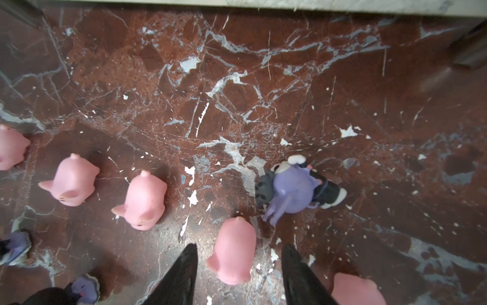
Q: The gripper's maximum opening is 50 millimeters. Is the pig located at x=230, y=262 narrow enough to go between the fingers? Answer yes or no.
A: Yes
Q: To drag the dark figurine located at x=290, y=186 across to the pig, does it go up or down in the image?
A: down
